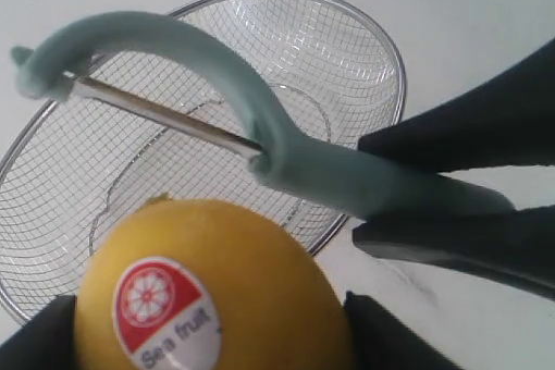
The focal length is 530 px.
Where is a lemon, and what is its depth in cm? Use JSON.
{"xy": [208, 334], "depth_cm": 9.0}
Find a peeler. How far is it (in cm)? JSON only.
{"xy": [295, 161], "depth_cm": 11.5}
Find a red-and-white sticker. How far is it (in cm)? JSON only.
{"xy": [167, 318], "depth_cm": 9.1}
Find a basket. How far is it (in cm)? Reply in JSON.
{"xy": [382, 51], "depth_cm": 37.8}
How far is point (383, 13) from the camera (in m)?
0.479
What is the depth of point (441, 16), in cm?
46.6
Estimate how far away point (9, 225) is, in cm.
40.3
